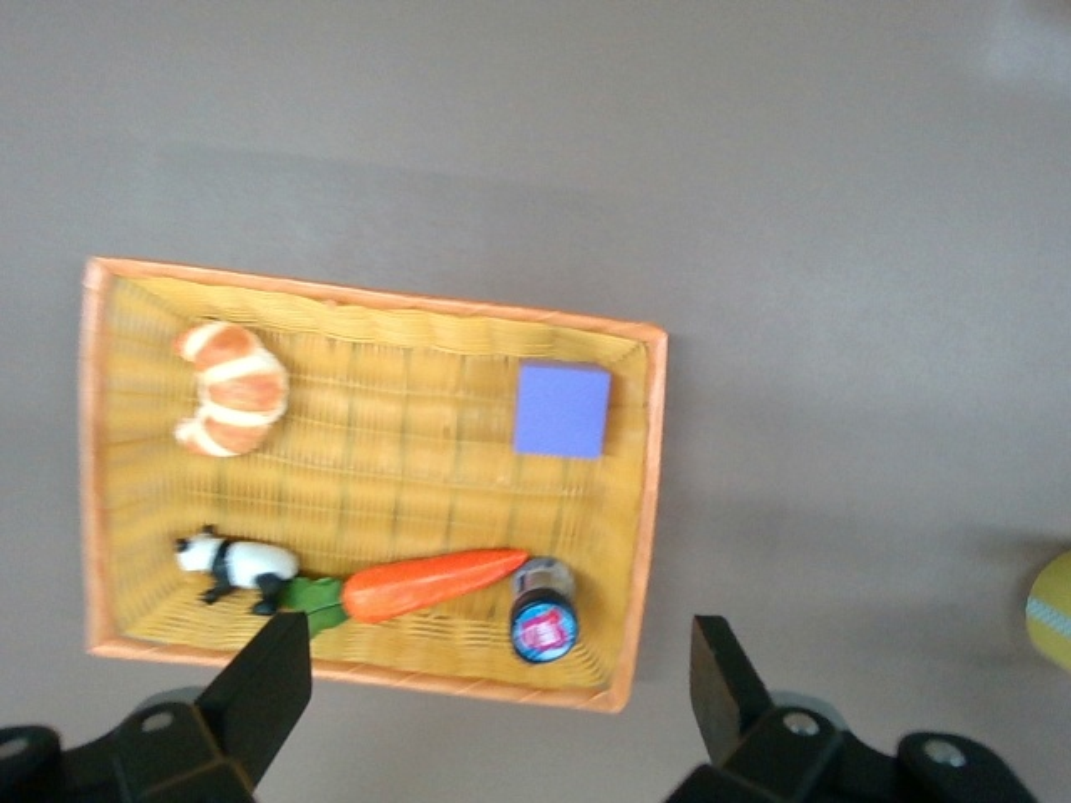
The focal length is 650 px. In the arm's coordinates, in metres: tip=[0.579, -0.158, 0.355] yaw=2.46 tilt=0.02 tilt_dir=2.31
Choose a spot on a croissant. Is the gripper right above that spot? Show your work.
Croissant: pixel (243, 385)
Where the gripper would land: (519, 446)
Error right in the image ≈ -0.192 m
Error up in the image ≈ 0.056 m
Image right, in the arm's axes = (cos(yaw), sin(yaw)) = (cos(2.46), sin(2.46)) = (-0.777, 0.630)
Image up, in the arm's axes = (-sin(yaw), cos(yaw)) = (-0.630, -0.777)
Move = error right · image right + error up · image up = -0.192 · (-0.777, 0.630) + 0.056 · (-0.630, -0.777) = (0.114, -0.164) m
New position = tip + move = (0.579, -0.158) + (0.114, -0.164) = (0.693, -0.322) m
Distance to move = √(0.114² + (-0.164)²) = 0.200 m
Lined up (within 0.02 m)? 0.200 ≥ 0.02, so no
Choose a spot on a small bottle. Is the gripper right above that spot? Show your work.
Small bottle: pixel (544, 628)
Where the gripper would land: (519, 446)
Error right in the image ≈ 0.015 m
Error up in the image ≈ -0.111 m
Image right, in the arm's axes = (cos(yaw), sin(yaw)) = (cos(2.46), sin(2.46)) = (-0.777, 0.630)
Image up, in the arm's axes = (-sin(yaw), cos(yaw)) = (-0.630, -0.777)
Move = error right · image right + error up · image up = 0.015 · (-0.777, 0.630) + (-0.111) · (-0.630, -0.777) = (0.058, 0.096) m
New position = tip + move = (0.579, -0.158) + (0.058, 0.096) = (0.637, -0.062) m
Distance to move = √(0.058² + 0.096²) = 0.112 m
Lined up (within 0.02 m)? 0.112 ≥ 0.02, so no
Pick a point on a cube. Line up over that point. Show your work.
Cube: pixel (563, 397)
Where the gripper would land: (519, 446)
Error right in the image ≈ 0.031 m
Error up in the image ≈ 0.044 m
Image right, in the arm's axes = (cos(yaw), sin(yaw)) = (cos(2.46), sin(2.46)) = (-0.777, 0.630)
Image up, in the arm's axes = (-sin(yaw), cos(yaw)) = (-0.630, -0.777)
Move = error right · image right + error up · image up = 0.031 · (-0.777, 0.630) + 0.044 · (-0.630, -0.777) = (-0.052, -0.015) m
New position = tip + move = (0.579, -0.158) + (-0.052, -0.015) = (0.527, -0.173) m
Distance to move = √((-0.052)² + (-0.015)²) = 0.054 m
Already lined up (within 0.02 m)? 0.054 ≥ 0.02, so no
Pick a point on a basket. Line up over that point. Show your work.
Basket: pixel (389, 464)
Where the gripper would land: (519, 446)
Error right in the image ≈ -0.103 m
Error up in the image ≈ -0.011 m
Image right, in the arm's axes = (cos(yaw), sin(yaw)) = (cos(2.46), sin(2.46)) = (-0.777, 0.630)
Image up, in the arm's axes = (-sin(yaw), cos(yaw)) = (-0.630, -0.777)
Move = error right · image right + error up · image up = -0.103 · (-0.777, 0.630) + (-0.011) · (-0.630, -0.777) = (0.087, -0.056) m
New position = tip + move = (0.579, -0.158) + (0.087, -0.056) = (0.666, -0.214) m
Distance to move = √(0.087² + (-0.056)²) = 0.103 m
Already lined up (within 0.02 m)? 0.103 ≥ 0.02, so no
